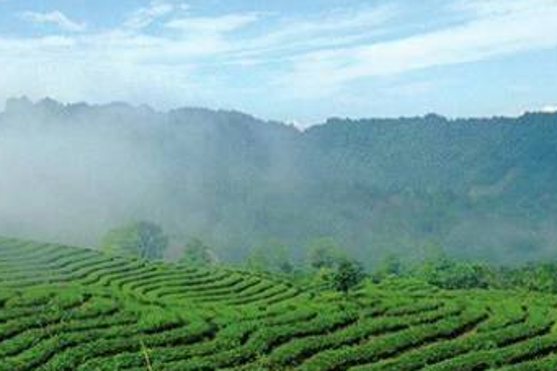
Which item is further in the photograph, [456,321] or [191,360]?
[456,321]

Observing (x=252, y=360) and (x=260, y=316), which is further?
(x=260, y=316)

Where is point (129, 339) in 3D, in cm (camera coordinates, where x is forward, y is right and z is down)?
(4484, -927, 959)

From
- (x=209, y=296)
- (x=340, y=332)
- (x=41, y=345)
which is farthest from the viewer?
(x=209, y=296)

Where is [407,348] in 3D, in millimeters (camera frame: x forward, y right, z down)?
(48603, 8816, 11148)

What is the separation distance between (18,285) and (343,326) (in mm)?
27018

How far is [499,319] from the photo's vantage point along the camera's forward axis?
183ft

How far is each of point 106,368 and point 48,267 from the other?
118 feet

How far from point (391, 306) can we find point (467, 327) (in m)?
6.57

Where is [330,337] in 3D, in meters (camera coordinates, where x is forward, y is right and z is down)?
(48.75, 3.58, 10.38)

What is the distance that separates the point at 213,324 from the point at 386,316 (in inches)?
530

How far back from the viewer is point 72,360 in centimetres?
4099

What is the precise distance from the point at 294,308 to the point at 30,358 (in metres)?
22.2

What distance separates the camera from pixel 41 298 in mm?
51050

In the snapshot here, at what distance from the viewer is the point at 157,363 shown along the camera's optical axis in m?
42.3

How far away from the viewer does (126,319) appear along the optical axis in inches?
1908

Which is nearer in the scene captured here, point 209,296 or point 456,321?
point 456,321

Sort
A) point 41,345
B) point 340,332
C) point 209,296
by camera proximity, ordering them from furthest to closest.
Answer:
point 209,296 > point 340,332 > point 41,345

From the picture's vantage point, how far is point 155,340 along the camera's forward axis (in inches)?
1793

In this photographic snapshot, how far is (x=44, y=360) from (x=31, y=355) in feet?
2.82

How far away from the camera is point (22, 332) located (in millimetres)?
44367

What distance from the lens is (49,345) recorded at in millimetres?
42264

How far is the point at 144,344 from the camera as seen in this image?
45.0 m
